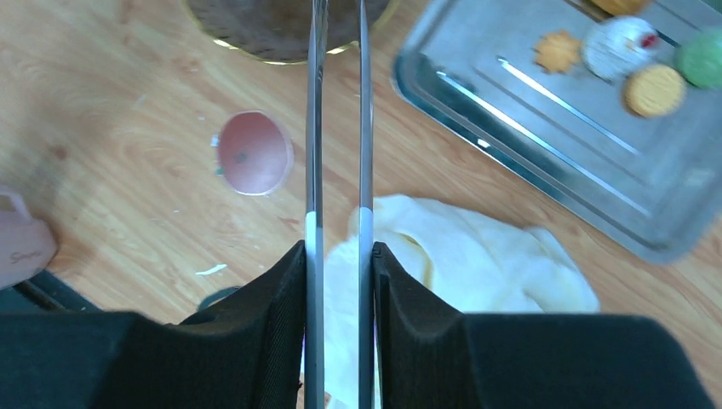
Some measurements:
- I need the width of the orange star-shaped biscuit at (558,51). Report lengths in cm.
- roughly 4.4 cm
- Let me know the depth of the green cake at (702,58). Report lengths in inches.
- The depth is 13.6 in.
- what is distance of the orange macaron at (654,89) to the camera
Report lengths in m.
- 0.352 m, roughly.
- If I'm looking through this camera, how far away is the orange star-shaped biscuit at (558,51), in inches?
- That's 14.2 in.
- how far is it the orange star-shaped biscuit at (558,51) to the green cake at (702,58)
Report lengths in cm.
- Roughly 13.0 cm in a straight line.
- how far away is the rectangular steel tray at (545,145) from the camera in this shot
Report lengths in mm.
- Somewhere near 373 mm.
